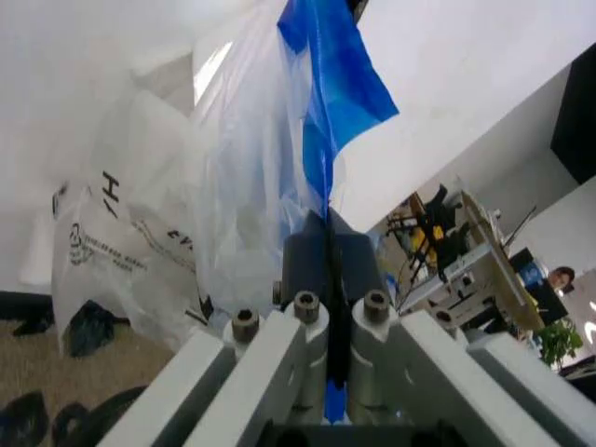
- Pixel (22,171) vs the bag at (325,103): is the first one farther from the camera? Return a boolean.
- True
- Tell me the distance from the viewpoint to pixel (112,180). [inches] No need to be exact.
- ~12 in
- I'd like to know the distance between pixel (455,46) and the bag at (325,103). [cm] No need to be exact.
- ~42 cm
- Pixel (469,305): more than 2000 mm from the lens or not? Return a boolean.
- True
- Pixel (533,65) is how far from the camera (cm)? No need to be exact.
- ~56 cm
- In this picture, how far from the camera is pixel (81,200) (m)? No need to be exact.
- ~0.31 m
